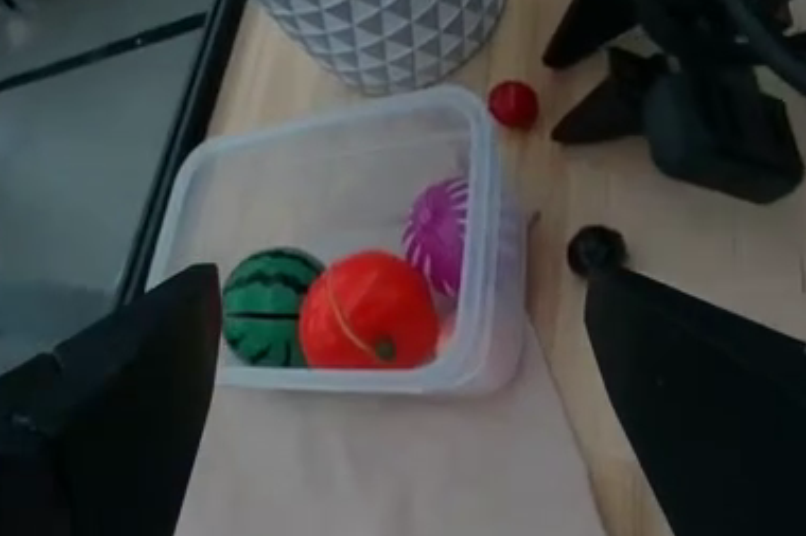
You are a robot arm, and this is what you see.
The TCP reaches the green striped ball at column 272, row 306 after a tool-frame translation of 1.8 inches left, 4.3 inches down and 7.3 inches forward.
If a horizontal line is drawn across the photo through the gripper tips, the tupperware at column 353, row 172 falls above it.
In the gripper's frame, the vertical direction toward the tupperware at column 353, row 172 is down.
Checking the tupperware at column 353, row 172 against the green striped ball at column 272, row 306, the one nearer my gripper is the green striped ball.
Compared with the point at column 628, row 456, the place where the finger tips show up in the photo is higher.
